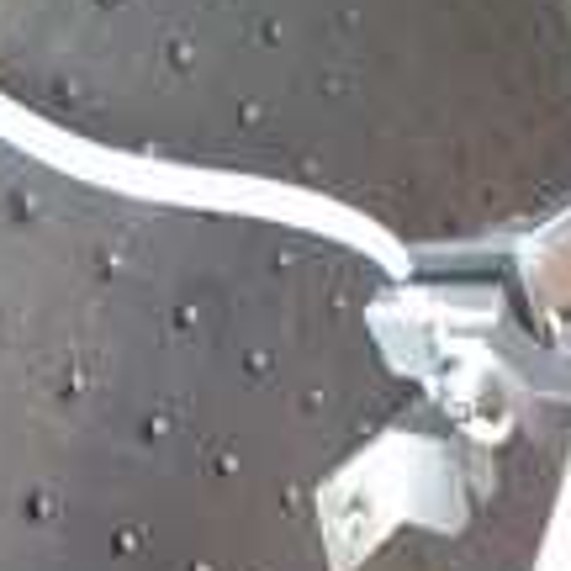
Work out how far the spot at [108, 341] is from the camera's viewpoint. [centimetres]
14.5 centimetres.

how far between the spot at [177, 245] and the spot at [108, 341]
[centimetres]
2.9 centimetres.

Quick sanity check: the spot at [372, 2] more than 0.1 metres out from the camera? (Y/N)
Y.

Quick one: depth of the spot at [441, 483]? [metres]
0.185 metres.

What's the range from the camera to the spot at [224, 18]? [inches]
6.7 inches.

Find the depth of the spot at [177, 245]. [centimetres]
15.8 centimetres.

